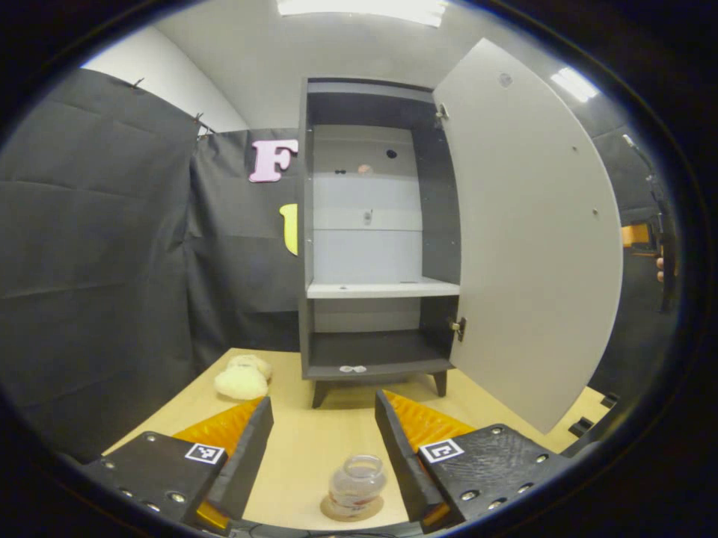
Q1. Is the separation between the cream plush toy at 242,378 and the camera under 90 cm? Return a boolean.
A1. true

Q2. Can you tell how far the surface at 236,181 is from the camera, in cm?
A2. 111 cm

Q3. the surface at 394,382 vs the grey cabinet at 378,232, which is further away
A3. the grey cabinet at 378,232

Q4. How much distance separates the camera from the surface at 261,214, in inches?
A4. 44 in

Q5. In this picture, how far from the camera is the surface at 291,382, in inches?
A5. 25 in

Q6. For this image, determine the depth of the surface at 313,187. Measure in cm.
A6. 69 cm

